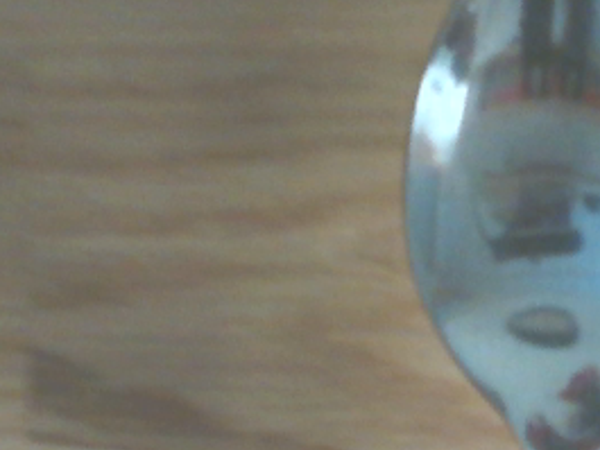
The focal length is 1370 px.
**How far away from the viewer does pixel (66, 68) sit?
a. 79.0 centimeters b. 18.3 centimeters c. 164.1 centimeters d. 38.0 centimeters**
b

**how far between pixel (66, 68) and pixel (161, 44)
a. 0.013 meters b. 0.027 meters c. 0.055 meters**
a

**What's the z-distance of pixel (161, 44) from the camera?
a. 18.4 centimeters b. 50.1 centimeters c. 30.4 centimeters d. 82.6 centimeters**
a

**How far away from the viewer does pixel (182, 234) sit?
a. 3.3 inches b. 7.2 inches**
b

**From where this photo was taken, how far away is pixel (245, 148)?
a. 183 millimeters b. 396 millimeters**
a

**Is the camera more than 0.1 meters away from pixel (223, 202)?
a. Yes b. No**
a

